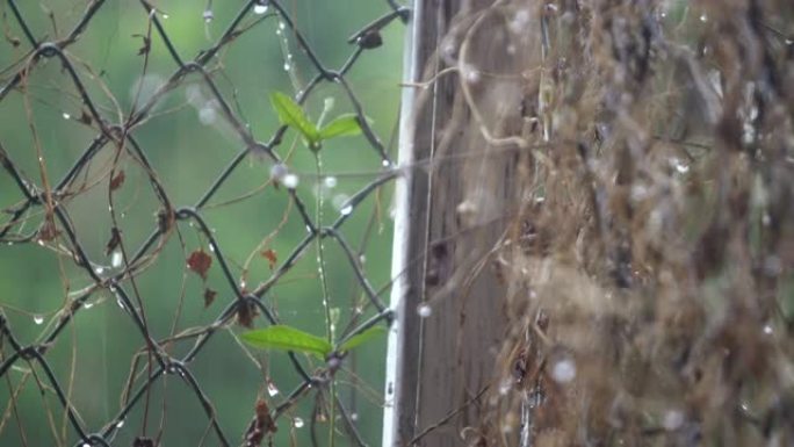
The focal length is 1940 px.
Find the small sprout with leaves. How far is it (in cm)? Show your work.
Pixel: (305, 340)
Edge pixels: (240, 337), (384, 332)
Size in the image = √((384 − 240)² + (337 − 332)²) = 144 px
True size ≈ 7.0 cm
Depth = focal length × true size / size in the image = 1940 × 7.0 / 144 = 94.3 cm
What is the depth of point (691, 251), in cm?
72.8
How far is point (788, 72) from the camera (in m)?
0.72
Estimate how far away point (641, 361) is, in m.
0.76
